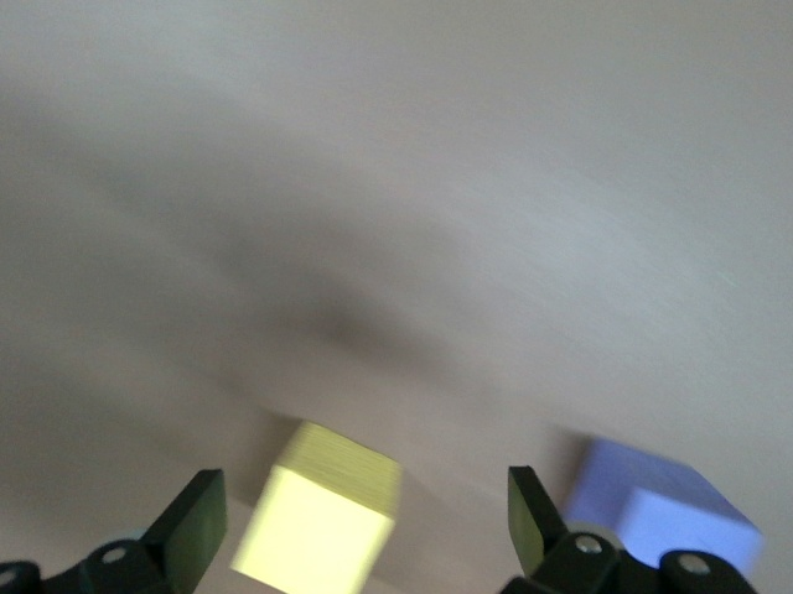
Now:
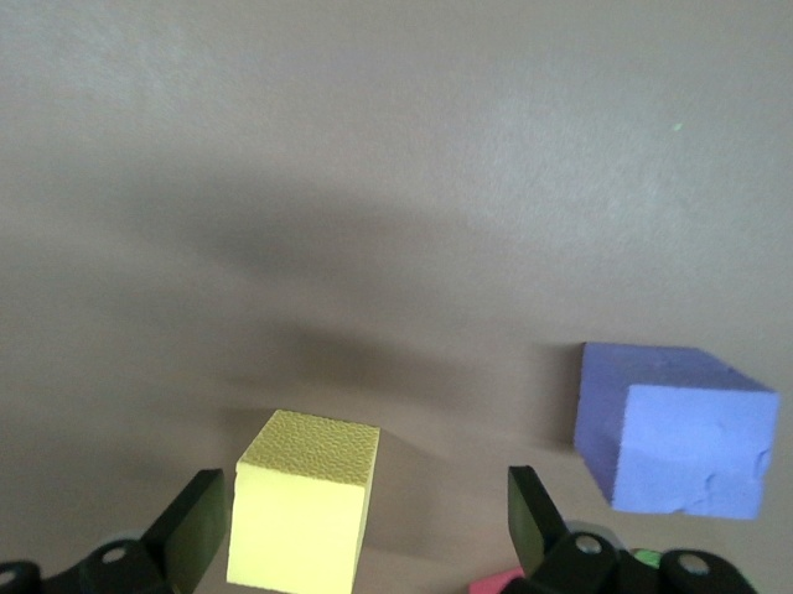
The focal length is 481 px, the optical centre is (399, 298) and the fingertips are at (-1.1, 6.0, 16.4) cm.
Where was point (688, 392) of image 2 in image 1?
[683, 507]
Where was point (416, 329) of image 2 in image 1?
[437, 376]
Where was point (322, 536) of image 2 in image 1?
[334, 549]
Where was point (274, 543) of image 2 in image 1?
[291, 545]
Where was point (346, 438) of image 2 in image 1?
[372, 466]
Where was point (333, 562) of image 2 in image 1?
[337, 575]
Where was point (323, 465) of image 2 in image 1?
[348, 485]
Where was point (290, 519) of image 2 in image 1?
[310, 526]
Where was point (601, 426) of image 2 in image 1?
[600, 515]
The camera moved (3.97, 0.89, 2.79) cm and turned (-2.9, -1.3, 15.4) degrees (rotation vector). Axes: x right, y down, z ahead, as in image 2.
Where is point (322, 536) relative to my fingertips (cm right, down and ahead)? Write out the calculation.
In image 1: (334, 549)
Lens distortion: small
With the camera's turn undone = (334, 549) rotated by (2.9, 1.3, -15.4) degrees = (410, 525)
Parallax in x = 410 - 322 = 88 px
Pixels from centre = 410 - 399 = 11 px
Depth = (focal length × move right - pixels from centre × move ahead) / parallax = (481 × 3.97 - 11 × 2.79) / 88 = (1909.57 - 30.69) / 88 = 1878.88 / 88 = 21.4 cm
Right of the camera = (x - centre x) × depth / focal length = (322 - 399) × 21.4 / 481 = -3.4 cm
Down from the camera = (y - centre y) × depth / focal length = (536 - 298) × 21.4 / 481 = 10.6 cm
Offset = (right, down, depth) - fingertips = (-3.4, 10.6, 21.4) - (-1.1, 6.0, 16.4) = (-2.3, 4.6, 5.0) cm
Between the fingers? no
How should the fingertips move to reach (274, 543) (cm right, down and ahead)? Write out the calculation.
In image 1: (291, 545)
Lens distortion: small
With the camera's turn undone = (291, 545) rotated by (2.9, 1.3, -15.4) degrees = (369, 532)
Parallax in x = 369 - 274 = 95 px
Pixels from centre = 369 - 399 = -30 px
Depth = (focal length × move right - pixels from centre × move ahead) / parallax = (481 × 3.97 - (-30) × 2.79) / 95 = (1909.57 - (-83.7)) / 95 = 1993.27 / 95 = 21.0 cm
Right of the camera ≈ -5.5 cm
Down from the camera ≈ 10.9 cm
Offset = (right, down, depth) - fingertips = (-5.5, 10.9, 21.0) - (-1.1, 6.0, 16.4) = (-4.4, 4.9, 4.6) cm
Between the fingers? no
